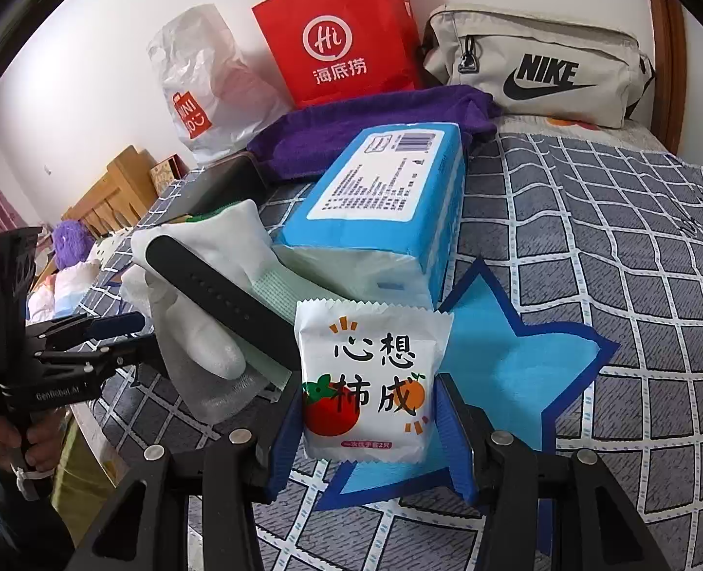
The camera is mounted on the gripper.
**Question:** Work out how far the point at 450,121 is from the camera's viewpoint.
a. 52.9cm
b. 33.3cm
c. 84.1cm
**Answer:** b.

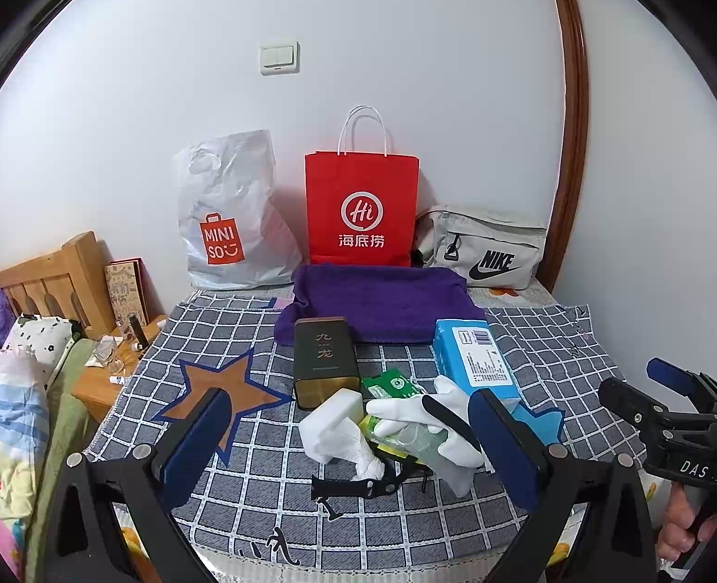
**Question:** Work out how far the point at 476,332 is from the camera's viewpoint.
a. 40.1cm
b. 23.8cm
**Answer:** a.

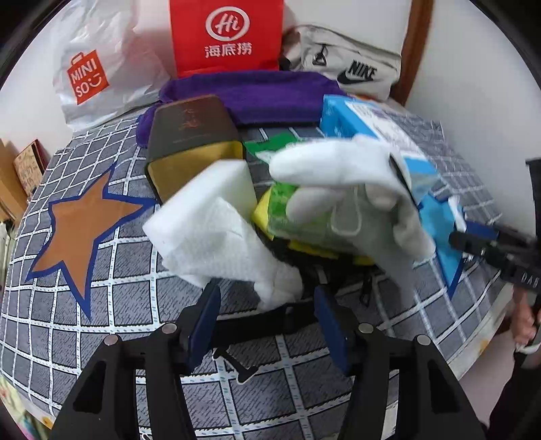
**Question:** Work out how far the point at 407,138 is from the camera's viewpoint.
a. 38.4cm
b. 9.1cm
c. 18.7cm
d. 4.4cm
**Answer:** c.

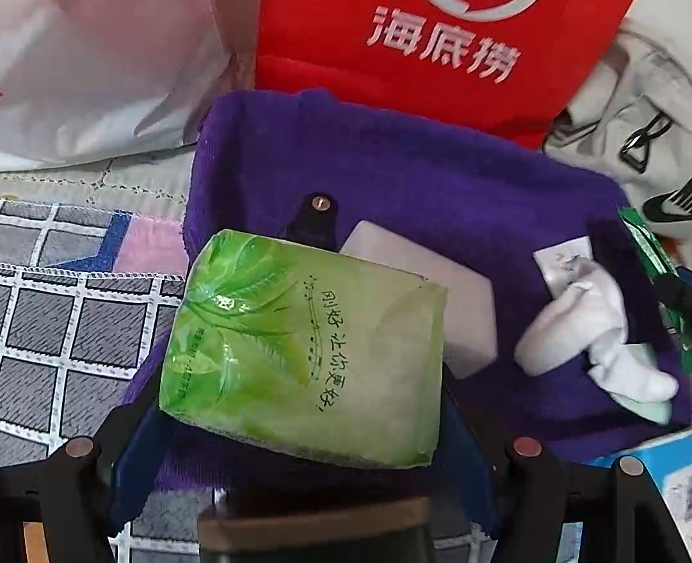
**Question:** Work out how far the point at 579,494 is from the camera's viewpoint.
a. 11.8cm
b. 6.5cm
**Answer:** b.

